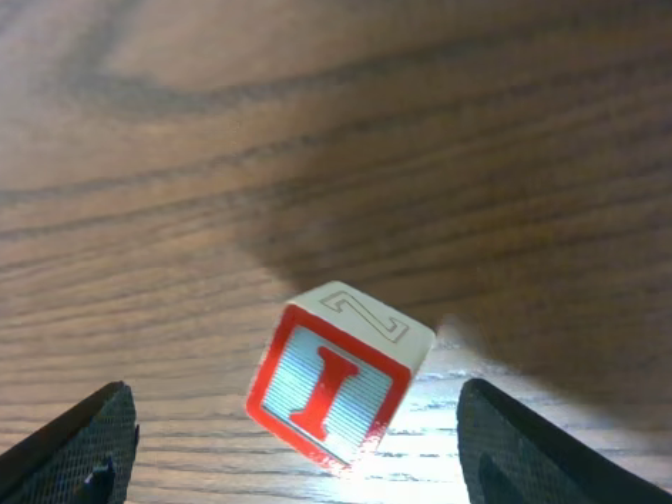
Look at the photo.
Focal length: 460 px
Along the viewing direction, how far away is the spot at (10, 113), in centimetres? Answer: Roughly 16.2 centimetres.
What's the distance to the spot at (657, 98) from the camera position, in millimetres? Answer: Around 98 millimetres.
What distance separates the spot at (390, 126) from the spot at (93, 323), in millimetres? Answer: About 121 millimetres, straight-line.
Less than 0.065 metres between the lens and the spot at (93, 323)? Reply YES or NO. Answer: NO
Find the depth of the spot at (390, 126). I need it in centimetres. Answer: Depth: 11.6 centimetres.
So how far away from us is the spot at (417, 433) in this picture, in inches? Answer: Close to 4.7 inches.
